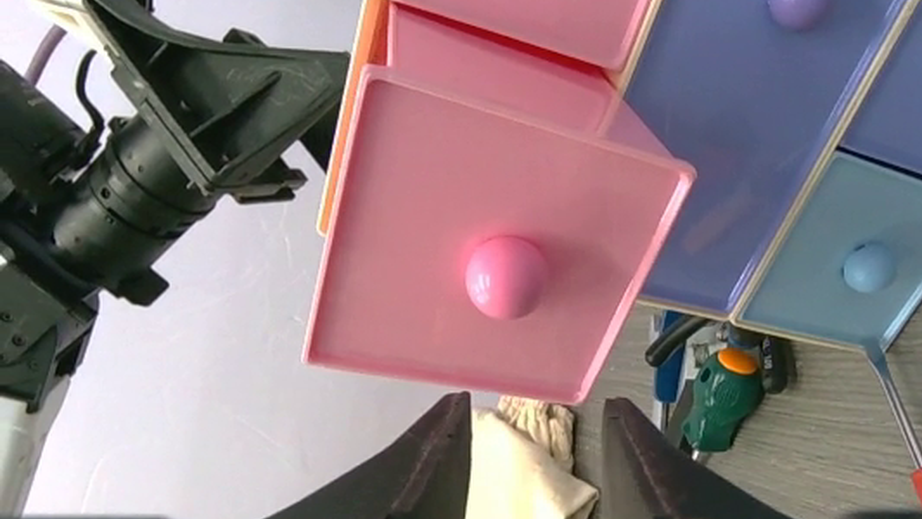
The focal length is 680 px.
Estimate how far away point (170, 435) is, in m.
0.77
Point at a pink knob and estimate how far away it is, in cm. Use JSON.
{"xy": [509, 272], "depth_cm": 15.3}
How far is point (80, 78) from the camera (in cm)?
34.8
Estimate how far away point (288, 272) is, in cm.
80.7
